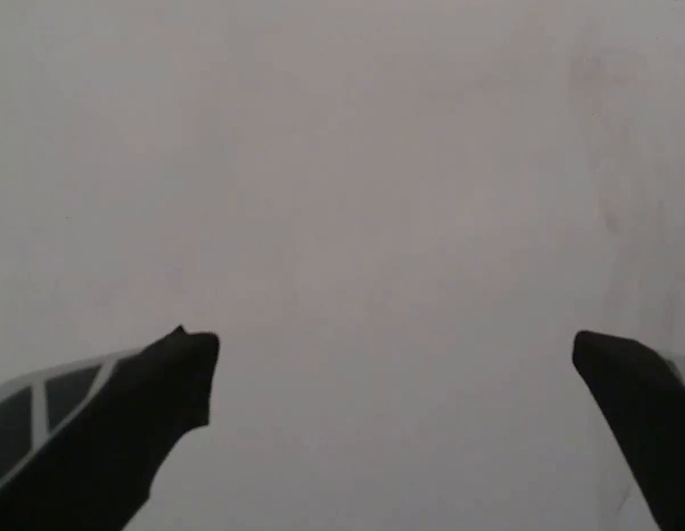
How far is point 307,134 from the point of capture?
0.936ft

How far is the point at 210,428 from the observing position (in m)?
0.275

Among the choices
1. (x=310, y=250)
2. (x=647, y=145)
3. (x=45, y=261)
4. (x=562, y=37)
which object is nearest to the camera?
(x=45, y=261)

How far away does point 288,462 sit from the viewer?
11.53 inches

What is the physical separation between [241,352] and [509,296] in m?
0.173

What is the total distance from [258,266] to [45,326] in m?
0.098

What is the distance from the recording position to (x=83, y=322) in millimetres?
249

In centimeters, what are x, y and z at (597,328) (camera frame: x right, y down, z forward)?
(18.2, 4.8, 38.7)

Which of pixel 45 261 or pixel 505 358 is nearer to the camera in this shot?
pixel 45 261

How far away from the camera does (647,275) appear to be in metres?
0.410

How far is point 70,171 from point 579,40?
0.338m

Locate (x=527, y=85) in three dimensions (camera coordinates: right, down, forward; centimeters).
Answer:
(12.2, -11.8, 34.7)

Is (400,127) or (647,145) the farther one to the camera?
(647,145)

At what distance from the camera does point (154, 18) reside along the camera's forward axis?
0.248 m

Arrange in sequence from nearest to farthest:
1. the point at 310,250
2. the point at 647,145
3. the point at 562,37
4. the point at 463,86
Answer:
the point at 310,250 < the point at 463,86 < the point at 562,37 < the point at 647,145

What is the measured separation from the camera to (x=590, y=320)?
38.4cm

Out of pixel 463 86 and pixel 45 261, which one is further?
pixel 463 86

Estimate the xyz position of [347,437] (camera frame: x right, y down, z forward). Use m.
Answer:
(0.002, 0.093, 0.306)

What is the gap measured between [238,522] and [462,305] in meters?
0.169

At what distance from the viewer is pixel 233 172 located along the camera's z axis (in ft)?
0.888

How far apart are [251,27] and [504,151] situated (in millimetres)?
174

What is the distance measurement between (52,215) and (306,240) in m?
0.118

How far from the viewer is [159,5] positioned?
0.249m
